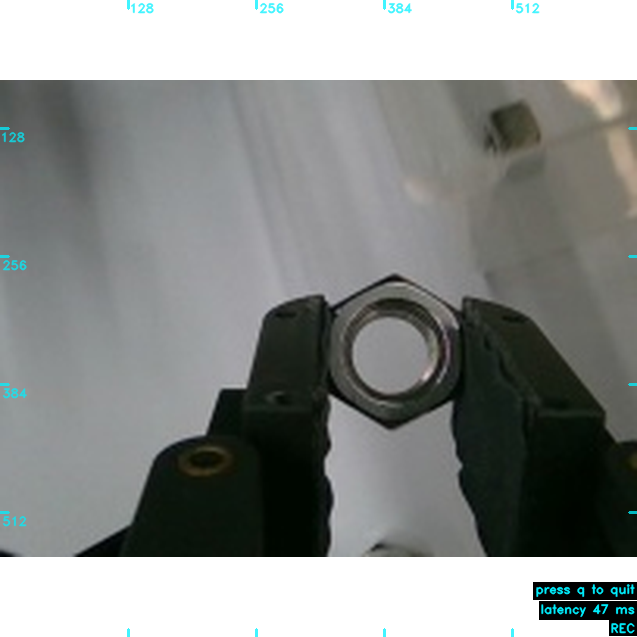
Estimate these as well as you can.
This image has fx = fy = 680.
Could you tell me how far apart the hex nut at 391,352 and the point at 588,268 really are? 0.07 m.
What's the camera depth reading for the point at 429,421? 0.22 m.
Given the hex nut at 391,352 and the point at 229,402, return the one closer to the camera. The point at 229,402.
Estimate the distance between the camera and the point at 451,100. 0.24 m.
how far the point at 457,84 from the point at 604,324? 0.10 m.
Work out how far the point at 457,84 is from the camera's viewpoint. 0.24 m.
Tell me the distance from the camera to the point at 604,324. 0.22 m.
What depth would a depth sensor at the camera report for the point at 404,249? 0.23 m.
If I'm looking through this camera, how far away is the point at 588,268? 0.22 m.
